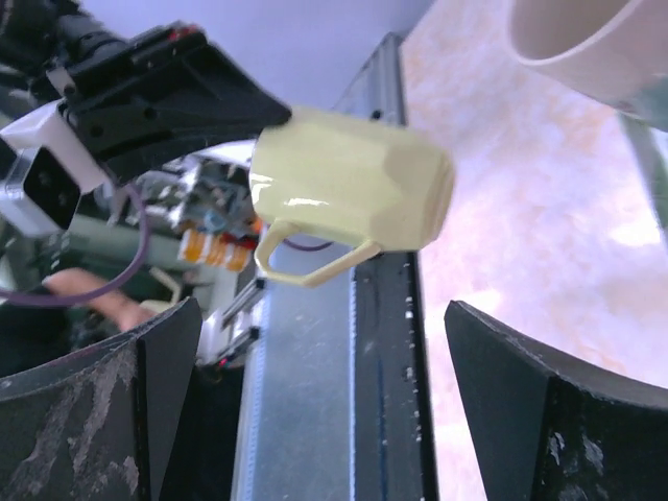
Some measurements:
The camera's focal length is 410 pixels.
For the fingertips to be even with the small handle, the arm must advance 0.10 m.
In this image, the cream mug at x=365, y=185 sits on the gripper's right.
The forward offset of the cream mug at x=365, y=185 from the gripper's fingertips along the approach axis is 0.10 m.
